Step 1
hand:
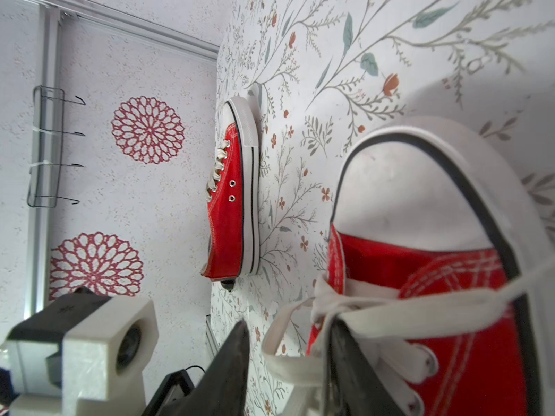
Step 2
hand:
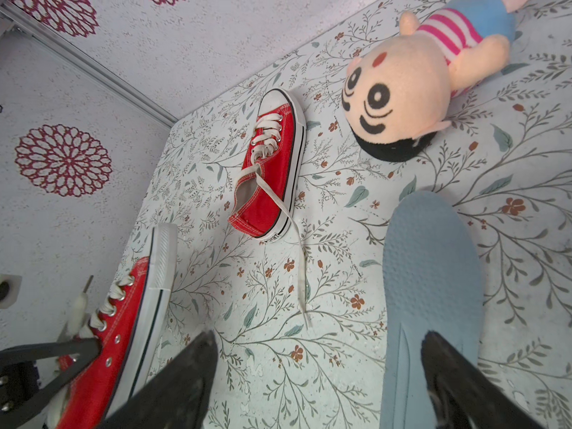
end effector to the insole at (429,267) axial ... 11.2 centimetres
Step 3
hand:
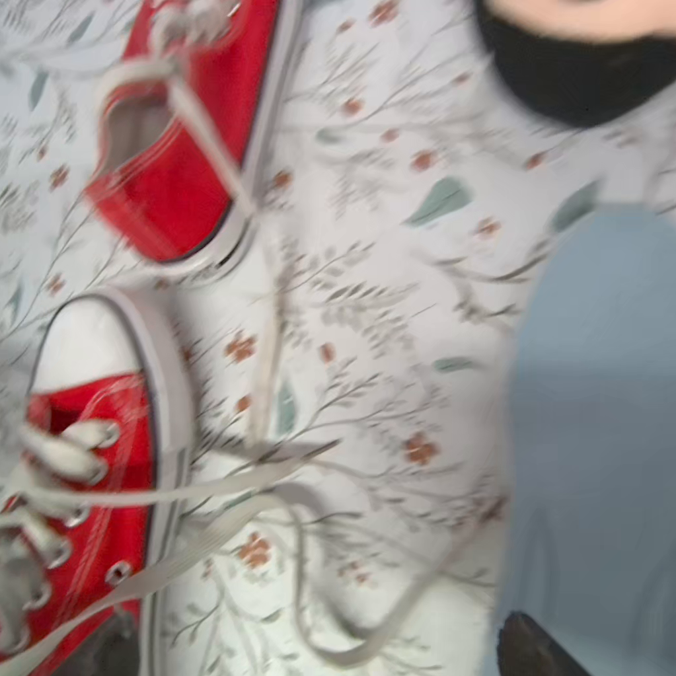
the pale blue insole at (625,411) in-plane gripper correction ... 12.1 centimetres to the right, then 0.1 centimetres up
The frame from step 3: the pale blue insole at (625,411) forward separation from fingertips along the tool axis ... 9.3 centimetres
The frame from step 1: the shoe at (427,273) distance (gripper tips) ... 5.7 centimetres
